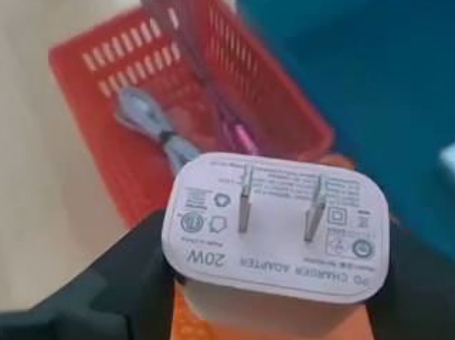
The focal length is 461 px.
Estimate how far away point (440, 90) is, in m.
0.306
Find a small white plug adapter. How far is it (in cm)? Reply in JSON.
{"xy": [281, 241], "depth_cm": 8.4}
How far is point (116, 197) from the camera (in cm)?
24.0
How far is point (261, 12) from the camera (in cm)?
30.5
